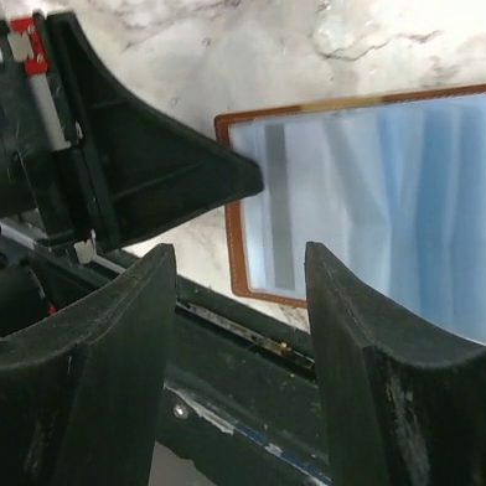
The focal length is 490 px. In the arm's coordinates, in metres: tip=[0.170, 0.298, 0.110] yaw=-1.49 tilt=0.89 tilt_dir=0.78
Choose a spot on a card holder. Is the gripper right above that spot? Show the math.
Card holder: pixel (419, 187)
Where the gripper would land: (361, 201)
Error right in the picture ≈ 0.024 m
Error up in the picture ≈ 0.009 m
Picture right, in the arm's axes = (cos(yaw), sin(yaw)) = (cos(-1.49), sin(-1.49)) = (0.081, -0.997)
Picture up, in the arm's axes = (-sin(yaw), cos(yaw)) = (0.997, 0.081)
Move = error right × picture right + error up × picture up = 0.024 × (0.081, -0.997) + 0.009 × (0.997, 0.081) = (0.011, -0.023) m
Goal = tip + move = (0.170, 0.298) + (0.011, -0.023) = (0.181, 0.275) m
Length of the move = √(0.011² + (-0.023)²) = 0.025 m
Lined up (within 0.02 m)? 0.025 ≥ 0.02, so no
